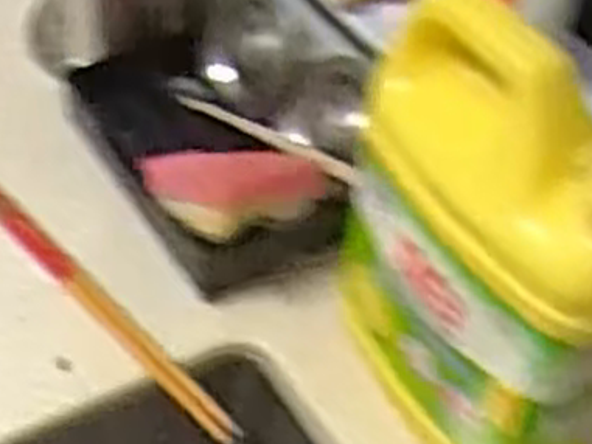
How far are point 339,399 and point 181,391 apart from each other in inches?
3.16

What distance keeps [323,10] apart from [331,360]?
0.22 m

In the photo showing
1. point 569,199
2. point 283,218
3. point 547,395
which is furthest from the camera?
point 283,218

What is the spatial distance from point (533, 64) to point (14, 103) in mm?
388

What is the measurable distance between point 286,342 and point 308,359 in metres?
0.02

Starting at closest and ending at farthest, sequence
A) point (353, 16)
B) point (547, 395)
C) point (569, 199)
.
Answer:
point (569, 199) → point (547, 395) → point (353, 16)

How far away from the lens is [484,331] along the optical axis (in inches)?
19.89

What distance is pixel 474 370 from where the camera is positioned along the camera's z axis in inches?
20.50

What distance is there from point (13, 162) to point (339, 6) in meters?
0.22

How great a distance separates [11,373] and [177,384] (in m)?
0.09

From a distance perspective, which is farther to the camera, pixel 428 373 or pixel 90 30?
pixel 90 30

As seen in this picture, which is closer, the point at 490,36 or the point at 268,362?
the point at 490,36

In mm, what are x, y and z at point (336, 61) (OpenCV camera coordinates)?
(23, -95, 712)

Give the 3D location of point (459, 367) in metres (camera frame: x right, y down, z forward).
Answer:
(0.068, 0.062, 0.528)

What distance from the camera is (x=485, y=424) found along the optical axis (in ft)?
1.76

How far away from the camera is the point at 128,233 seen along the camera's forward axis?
2.221ft

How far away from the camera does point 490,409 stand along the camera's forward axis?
52.9 centimetres

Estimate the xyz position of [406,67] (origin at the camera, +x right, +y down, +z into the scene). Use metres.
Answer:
(0.046, -0.065, 0.514)

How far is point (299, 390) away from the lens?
0.63 metres

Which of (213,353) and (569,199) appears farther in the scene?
(213,353)

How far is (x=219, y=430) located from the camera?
1.987 ft

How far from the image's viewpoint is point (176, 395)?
612 mm

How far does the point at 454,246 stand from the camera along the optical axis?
493 mm
